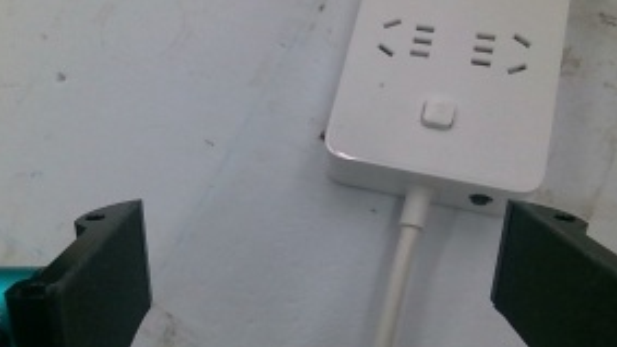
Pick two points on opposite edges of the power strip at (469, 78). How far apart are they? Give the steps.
True size ≈ 8.5 cm
Opposite edges: (345, 61), (555, 90)
Size in the image = √((555 - 345)² + (90 - 61)²) = 212 px
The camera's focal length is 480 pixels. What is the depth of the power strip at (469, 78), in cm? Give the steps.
Depth = focal length × true size / size in the image = 480 × 8.5 / 212 = 19.2 cm
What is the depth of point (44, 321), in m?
0.07
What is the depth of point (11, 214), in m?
0.25
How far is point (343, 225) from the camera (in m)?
0.22
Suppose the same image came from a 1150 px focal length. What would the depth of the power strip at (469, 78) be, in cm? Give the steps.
Depth = focal length × true size / size in the image = 1150 × 8.5 / 212 = 46.1 cm
